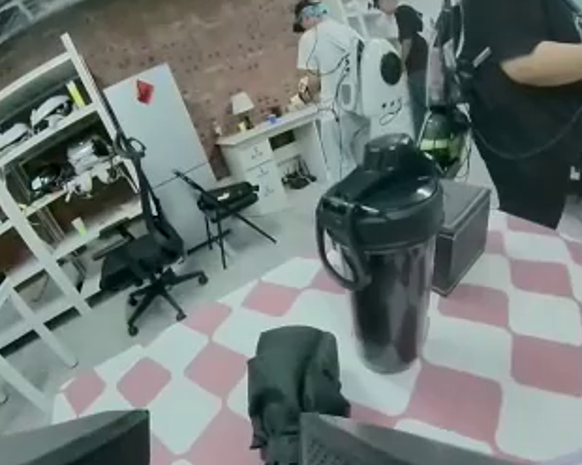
distance between the black lidded jug at (385, 269) and the surface at (145, 317)	206.0 cm
the black lidded jug at (385, 269) camera range	20.8 cm
camera depth of the black box at (464, 235)	32.9 cm
